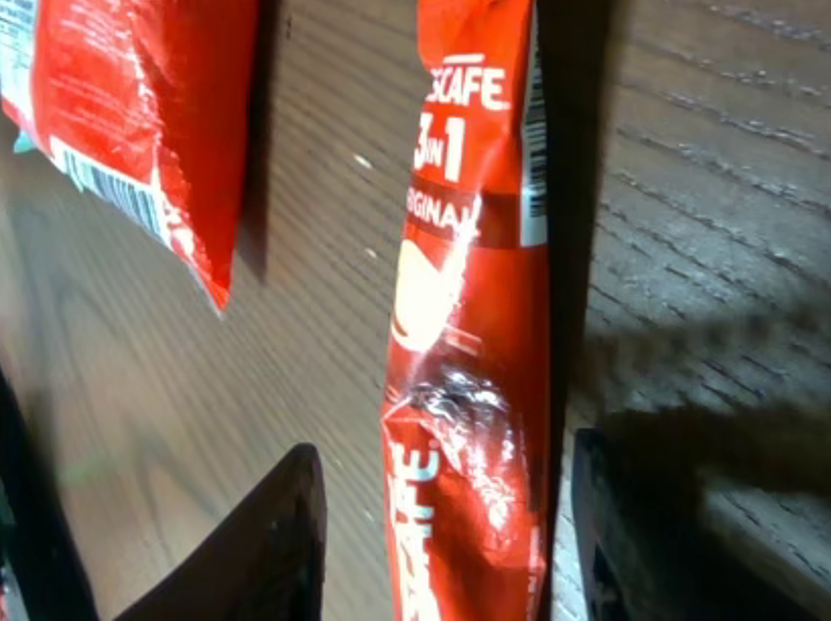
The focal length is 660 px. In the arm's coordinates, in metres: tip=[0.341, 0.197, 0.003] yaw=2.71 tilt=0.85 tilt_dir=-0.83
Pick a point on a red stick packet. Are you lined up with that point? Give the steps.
Red stick packet: at (466, 400)
Where the gripper would land if lowered vertically: (440, 491)
Offset right in the picture ≈ 0.003 m
Offset up in the picture ≈ 0.015 m
Picture right, in the arm's axes = (cos(yaw), sin(yaw)) = (cos(2.71), sin(2.71)) = (-0.908, 0.418)
Picture up, in the arm's axes = (-sin(yaw), cos(yaw)) = (-0.418, -0.908)
Move = offset right × picture right + offset up × picture up = 0.003 × (-0.908, 0.418) + 0.015 × (-0.418, -0.908) = (-0.009, -0.012) m
Target = tip + move = (0.341, 0.197) + (-0.009, -0.012) = (0.332, 0.185) m
Length of the move = √((-0.009)² + (-0.012)²) = 0.015 m
Lined up (within 0.02 m)? 0.015 < 0.02, so yes
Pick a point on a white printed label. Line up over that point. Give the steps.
White printed label: at (9, 3)
Where the gripper would land if lowered vertically: (440, 491)
Offset right in the picture ≈ -0.135 m
Offset up in the picture ≈ 0.088 m
Picture right, in the arm's axes = (cos(yaw), sin(yaw)) = (cos(2.71), sin(2.71)) = (-0.908, 0.418)
Picture up, in the arm's axes = (-sin(yaw), cos(yaw)) = (-0.418, -0.908)
Move = offset right × picture right + offset up × picture up = -0.135 × (-0.908, 0.418) + 0.088 × (-0.418, -0.908) = (0.086, -0.136) m
Target = tip + move = (0.341, 0.197) + (0.086, -0.136) = (0.427, 0.061) m
Length of the move = √(0.086² + (-0.136)²) = 0.161 m
Lined up before the move (within 0.02 m)? 0.161 ≥ 0.02, so no
